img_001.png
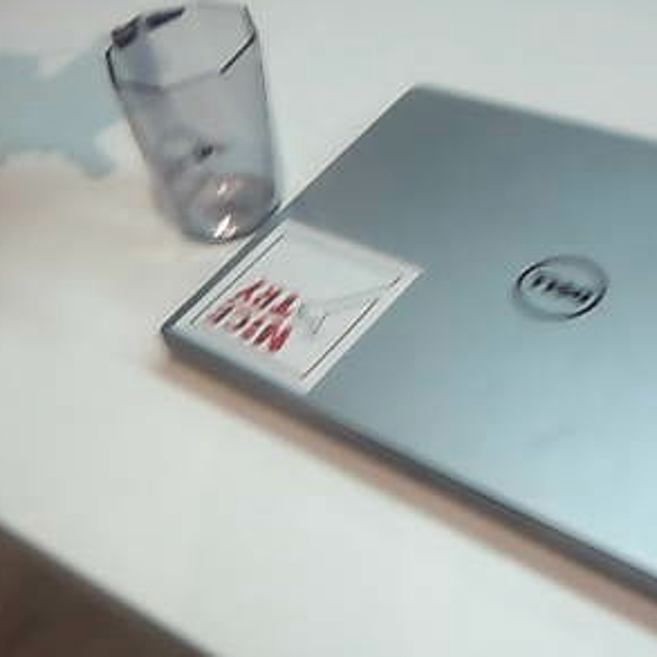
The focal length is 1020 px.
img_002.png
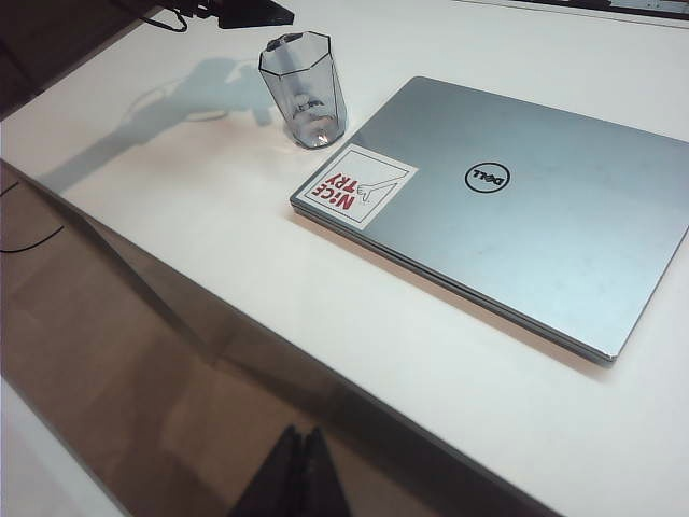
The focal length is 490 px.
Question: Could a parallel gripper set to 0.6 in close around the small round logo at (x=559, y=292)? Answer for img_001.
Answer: No.

